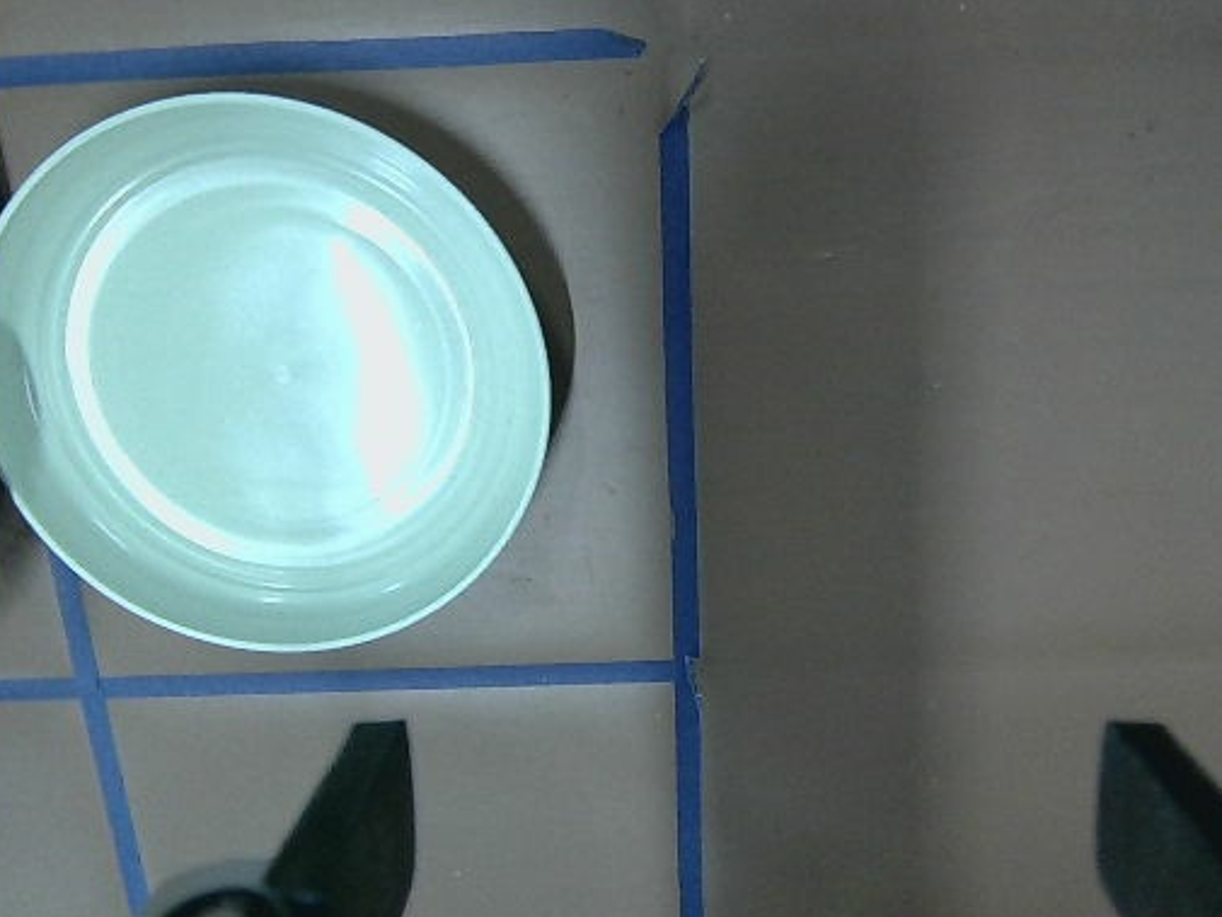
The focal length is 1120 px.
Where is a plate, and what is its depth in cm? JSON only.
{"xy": [262, 378], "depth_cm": 36.5}
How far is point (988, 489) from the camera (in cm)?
38.6
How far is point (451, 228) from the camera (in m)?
0.35
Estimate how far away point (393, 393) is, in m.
0.37
